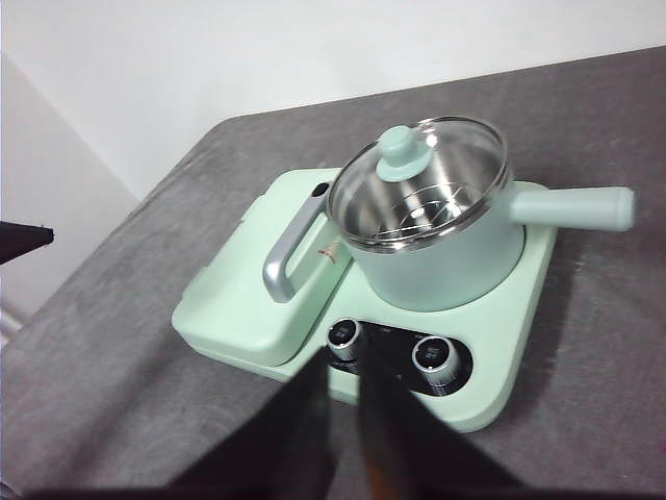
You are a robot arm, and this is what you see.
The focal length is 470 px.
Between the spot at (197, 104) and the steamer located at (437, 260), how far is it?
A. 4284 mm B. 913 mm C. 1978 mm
B
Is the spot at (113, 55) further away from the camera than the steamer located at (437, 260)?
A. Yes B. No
A
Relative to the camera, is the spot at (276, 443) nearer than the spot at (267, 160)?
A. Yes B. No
A
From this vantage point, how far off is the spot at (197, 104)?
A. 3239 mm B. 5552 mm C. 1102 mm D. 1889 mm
C
